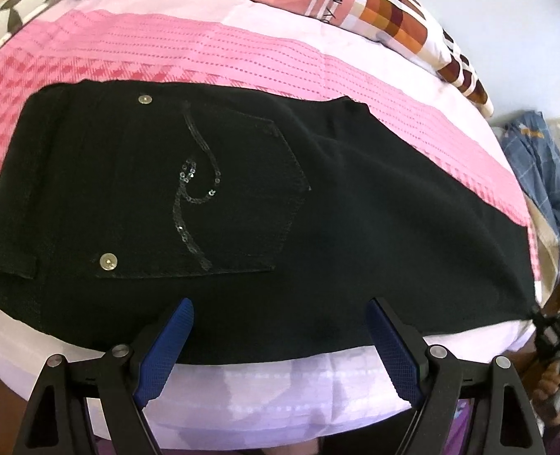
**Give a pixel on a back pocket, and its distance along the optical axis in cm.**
<215, 197>, 15 cm

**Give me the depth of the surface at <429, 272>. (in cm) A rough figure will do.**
20

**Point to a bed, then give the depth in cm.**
<319, 388>, 13 cm

